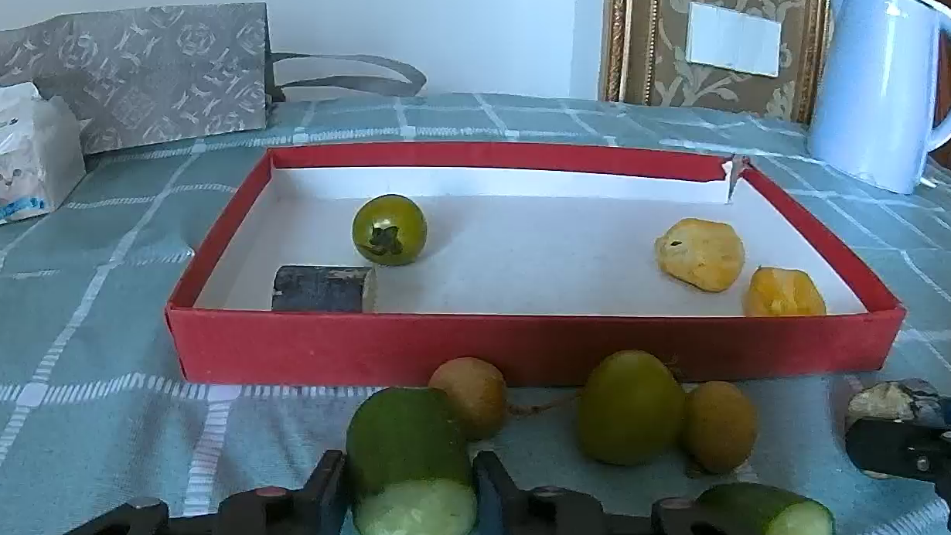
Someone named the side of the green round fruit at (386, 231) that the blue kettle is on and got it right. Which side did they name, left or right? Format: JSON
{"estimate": "right"}
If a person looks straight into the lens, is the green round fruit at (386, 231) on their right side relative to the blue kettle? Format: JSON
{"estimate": "yes"}
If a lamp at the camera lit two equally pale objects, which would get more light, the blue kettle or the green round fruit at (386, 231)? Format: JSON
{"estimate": "the green round fruit"}
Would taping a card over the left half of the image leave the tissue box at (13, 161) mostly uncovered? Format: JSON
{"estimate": "no"}
